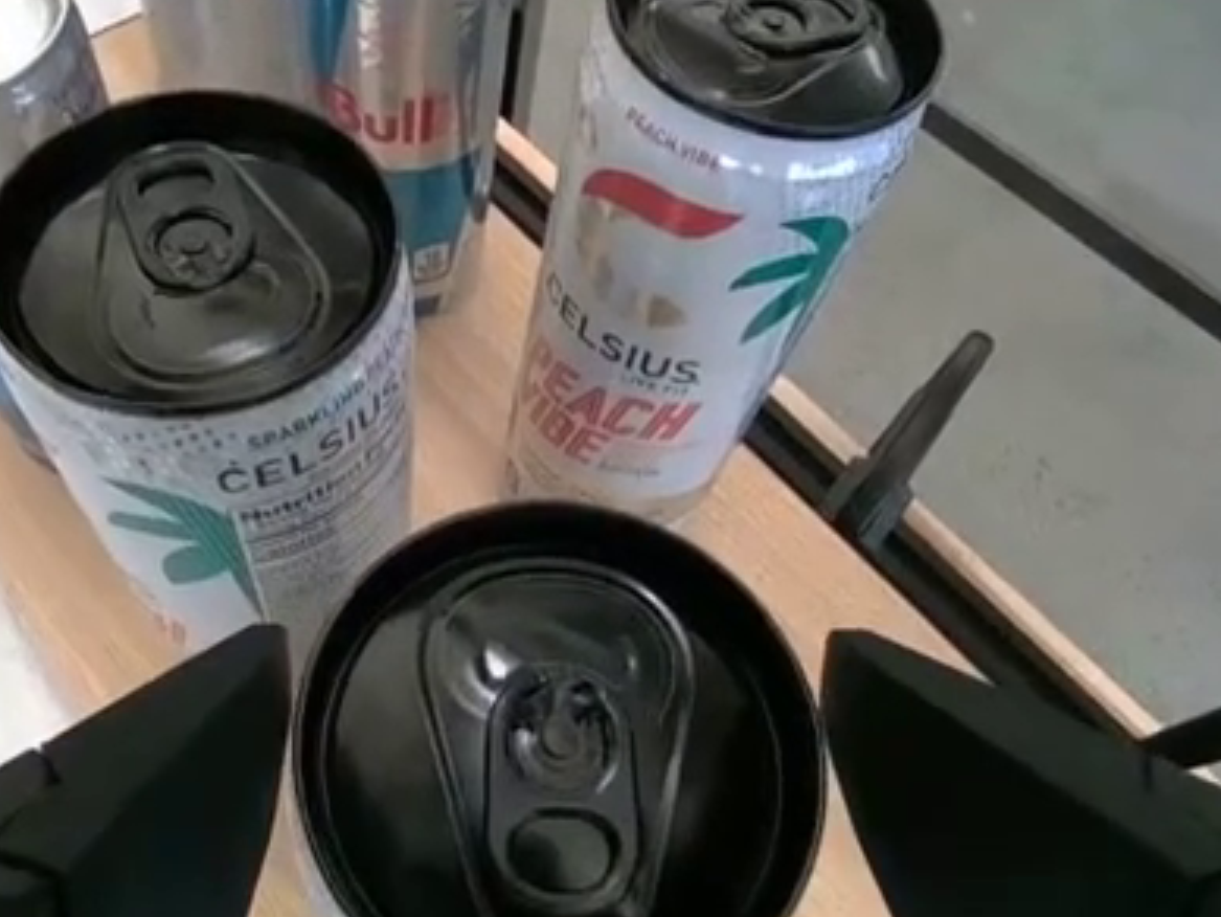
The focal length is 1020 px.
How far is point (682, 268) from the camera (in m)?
0.17
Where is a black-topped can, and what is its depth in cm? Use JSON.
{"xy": [563, 755], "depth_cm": 9.8}
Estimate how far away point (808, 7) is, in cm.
16.5
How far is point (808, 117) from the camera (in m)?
0.15
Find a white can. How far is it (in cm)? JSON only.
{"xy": [764, 48], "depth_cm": 16.0}
